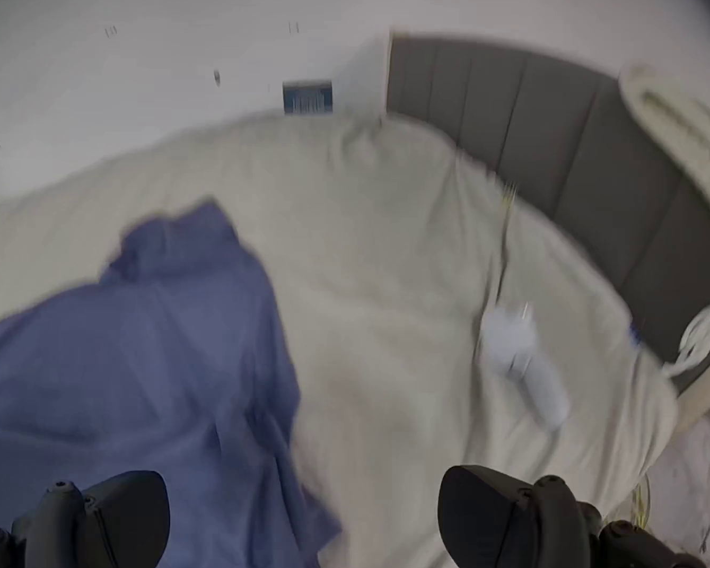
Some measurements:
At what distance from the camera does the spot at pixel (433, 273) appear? 37.0 centimetres.
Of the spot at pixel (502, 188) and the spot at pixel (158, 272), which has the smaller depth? The spot at pixel (158, 272).
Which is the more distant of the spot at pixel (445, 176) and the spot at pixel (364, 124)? The spot at pixel (364, 124).
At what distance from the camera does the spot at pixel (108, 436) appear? 18.6 centimetres.
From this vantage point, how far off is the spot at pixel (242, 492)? 18.0 centimetres.
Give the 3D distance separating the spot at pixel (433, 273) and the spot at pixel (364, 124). 62.0 centimetres.
